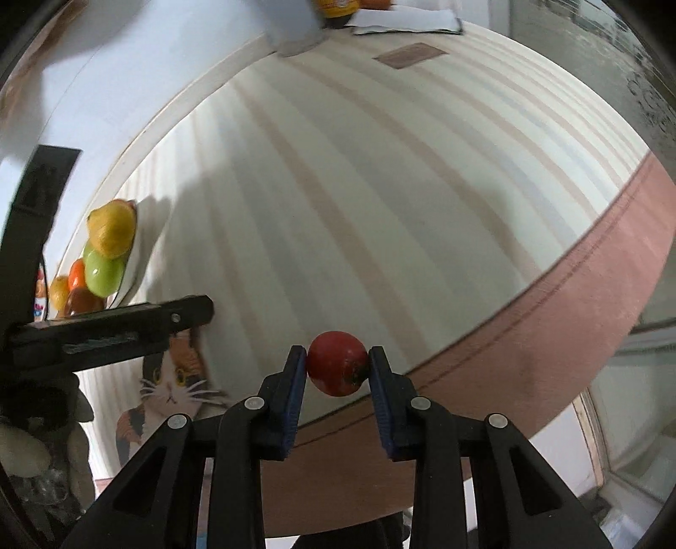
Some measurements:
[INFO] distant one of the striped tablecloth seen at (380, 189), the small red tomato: the striped tablecloth
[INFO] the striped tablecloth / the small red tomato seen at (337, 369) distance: 11.2 cm
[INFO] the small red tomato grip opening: 2.8 cm
